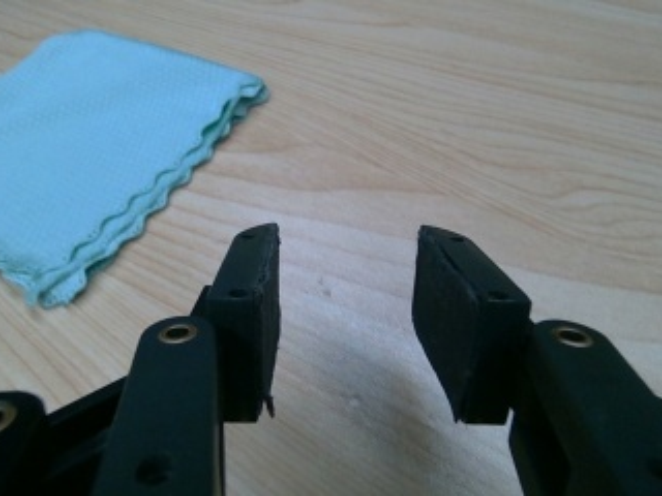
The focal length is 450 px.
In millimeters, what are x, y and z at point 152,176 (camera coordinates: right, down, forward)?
(-70, -28, 171)

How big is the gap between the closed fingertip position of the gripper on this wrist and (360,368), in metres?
0.030

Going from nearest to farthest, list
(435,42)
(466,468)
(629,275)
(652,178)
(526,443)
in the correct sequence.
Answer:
(526,443)
(466,468)
(629,275)
(652,178)
(435,42)

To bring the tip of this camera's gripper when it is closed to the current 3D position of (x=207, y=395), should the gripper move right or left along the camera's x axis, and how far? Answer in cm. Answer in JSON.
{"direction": "left", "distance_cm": 1.9}

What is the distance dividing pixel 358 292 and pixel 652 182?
4.29 inches

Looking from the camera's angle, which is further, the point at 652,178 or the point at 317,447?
the point at 652,178

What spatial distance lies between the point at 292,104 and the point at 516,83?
0.312 ft

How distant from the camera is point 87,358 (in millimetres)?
132

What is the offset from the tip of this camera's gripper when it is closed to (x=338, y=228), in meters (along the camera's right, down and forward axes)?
(-0.002, -0.013, 0.042)

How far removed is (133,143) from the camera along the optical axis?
0.185 m

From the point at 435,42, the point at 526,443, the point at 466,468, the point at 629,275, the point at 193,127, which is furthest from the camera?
the point at 435,42

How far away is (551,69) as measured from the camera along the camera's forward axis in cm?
19.7

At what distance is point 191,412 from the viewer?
53 millimetres

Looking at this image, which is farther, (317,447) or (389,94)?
(389,94)

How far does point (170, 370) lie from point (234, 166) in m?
0.126

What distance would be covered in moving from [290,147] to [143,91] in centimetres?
8.1

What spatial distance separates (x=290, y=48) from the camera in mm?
220

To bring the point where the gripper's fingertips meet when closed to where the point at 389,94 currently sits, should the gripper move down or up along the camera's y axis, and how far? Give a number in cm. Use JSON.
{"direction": "up", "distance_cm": 7.3}

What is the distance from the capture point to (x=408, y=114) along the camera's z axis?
0.609ft

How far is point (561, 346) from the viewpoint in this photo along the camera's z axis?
0.212 ft

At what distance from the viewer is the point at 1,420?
2.12 inches

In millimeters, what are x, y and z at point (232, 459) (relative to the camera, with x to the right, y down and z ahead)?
(-25, 54, 114)

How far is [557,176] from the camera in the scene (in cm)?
16.2

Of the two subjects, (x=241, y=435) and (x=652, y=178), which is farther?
(x=652, y=178)

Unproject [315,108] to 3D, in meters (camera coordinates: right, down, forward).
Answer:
(-0.007, -0.060, 0.192)

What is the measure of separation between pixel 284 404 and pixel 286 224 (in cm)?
6.2

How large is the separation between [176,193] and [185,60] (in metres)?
0.076
